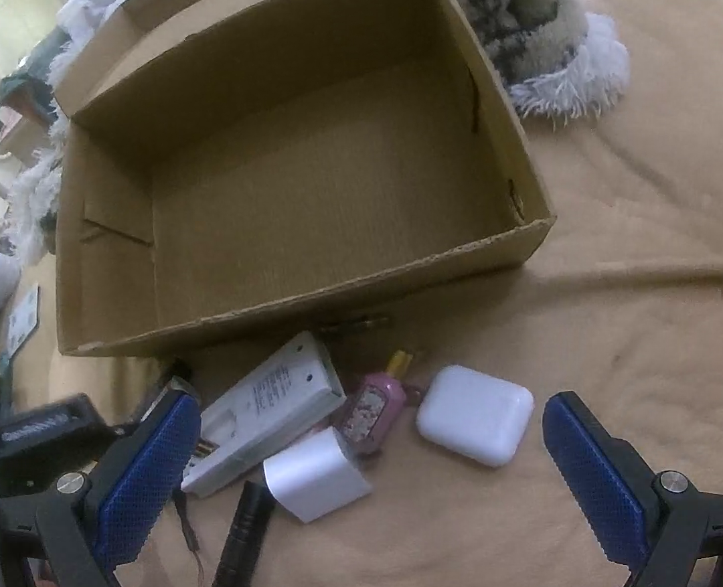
> Under 20 cm from the camera, the point at (89, 169)? Reply YES or NO.
NO.
> How far away does the point at (537, 316) sit from the point where this was shot?
About 21.8 cm.
> Let me know the depth of the point at (301, 17).
About 21.9 cm.
> distance camera the point at (375, 258)
About 26.7 cm.
> The point at (568, 316) — depth?
About 21.1 cm.
> The point at (527, 570) and the point at (100, 60): which one is nearer to the camera?
The point at (527, 570).
